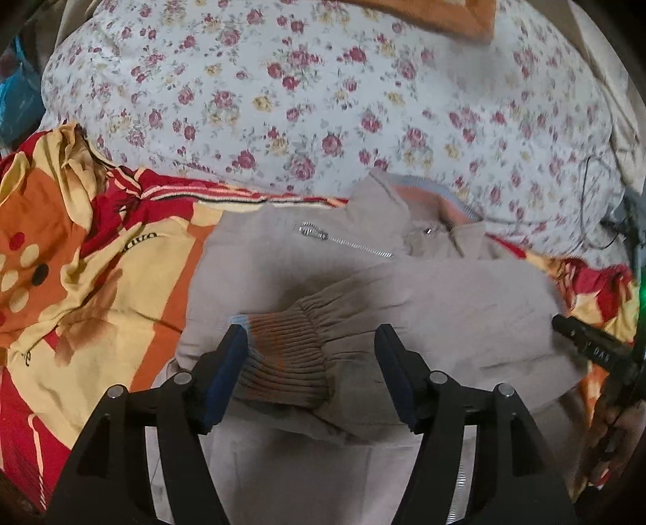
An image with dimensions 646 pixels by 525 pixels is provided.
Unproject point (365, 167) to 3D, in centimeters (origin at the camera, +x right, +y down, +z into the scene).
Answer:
(6.6, -12.5, 29.4)

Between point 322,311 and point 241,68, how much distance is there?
328 millimetres

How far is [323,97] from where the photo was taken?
264 millimetres

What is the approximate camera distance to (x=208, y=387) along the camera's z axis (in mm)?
72

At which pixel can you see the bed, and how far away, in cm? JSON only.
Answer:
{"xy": [363, 101], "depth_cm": 26.6}

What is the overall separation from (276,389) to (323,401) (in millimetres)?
29

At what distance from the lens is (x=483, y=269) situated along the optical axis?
0.22 m

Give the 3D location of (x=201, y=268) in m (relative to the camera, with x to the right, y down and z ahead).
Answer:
(-0.093, 0.003, 0.192)

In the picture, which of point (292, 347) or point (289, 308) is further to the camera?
point (289, 308)

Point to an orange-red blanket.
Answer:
(81, 263)

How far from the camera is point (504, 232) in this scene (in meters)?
0.33

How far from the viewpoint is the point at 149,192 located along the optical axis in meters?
0.29

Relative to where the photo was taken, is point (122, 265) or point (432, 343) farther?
point (122, 265)

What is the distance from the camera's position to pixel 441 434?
0.05 metres

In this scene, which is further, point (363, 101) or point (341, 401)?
point (363, 101)

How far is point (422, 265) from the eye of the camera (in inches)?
7.93

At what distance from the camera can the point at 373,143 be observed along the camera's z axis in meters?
0.28

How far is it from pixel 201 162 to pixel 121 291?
0.20m

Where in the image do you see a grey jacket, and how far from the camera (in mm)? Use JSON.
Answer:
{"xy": [444, 303], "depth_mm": 186}

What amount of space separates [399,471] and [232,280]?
188mm
